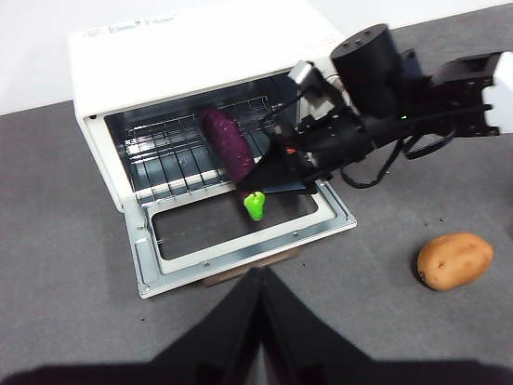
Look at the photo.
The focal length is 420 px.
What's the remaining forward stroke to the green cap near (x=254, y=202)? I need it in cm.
39.3 cm

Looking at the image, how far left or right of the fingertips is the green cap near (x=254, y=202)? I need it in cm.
0.8 cm left

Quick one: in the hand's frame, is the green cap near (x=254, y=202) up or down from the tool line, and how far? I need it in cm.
12.7 cm down

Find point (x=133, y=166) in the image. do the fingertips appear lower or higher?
lower

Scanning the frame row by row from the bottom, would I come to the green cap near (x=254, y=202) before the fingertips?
no

